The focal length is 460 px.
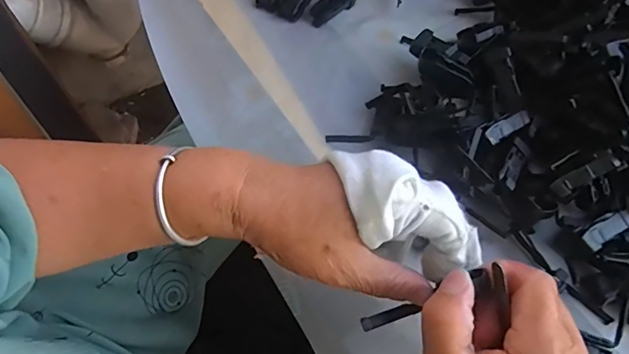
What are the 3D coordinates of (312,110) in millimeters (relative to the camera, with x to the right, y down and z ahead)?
(-3, -55, 382)

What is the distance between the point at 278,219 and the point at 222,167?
0.150 feet

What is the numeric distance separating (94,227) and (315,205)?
0.133 metres

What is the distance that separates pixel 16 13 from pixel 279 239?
1.850 ft

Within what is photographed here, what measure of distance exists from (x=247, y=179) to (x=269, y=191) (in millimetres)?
15

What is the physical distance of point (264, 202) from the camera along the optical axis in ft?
0.779

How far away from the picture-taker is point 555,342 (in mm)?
206

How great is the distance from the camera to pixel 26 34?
1.959 feet

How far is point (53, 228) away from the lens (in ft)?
0.857

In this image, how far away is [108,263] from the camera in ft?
1.256

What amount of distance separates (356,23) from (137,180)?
262 millimetres

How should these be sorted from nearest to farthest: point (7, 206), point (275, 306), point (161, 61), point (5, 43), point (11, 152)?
point (7, 206) < point (11, 152) < point (161, 61) < point (275, 306) < point (5, 43)

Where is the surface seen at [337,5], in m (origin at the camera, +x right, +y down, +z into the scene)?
(0.021, -0.159, 0.429)

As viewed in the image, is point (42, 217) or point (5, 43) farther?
point (5, 43)

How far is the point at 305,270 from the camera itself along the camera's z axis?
0.241 m

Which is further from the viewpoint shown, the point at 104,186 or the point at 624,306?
the point at 624,306

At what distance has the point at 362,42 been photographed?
41.8 cm

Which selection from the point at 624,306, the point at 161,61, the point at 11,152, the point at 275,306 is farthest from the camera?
the point at 275,306

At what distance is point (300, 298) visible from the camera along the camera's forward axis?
13.10 inches

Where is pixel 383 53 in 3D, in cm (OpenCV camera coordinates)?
(6.1, -11.0, 41.0)

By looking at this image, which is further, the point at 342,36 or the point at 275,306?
the point at 275,306

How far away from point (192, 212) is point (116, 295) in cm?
20.0

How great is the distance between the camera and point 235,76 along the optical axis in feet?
1.338
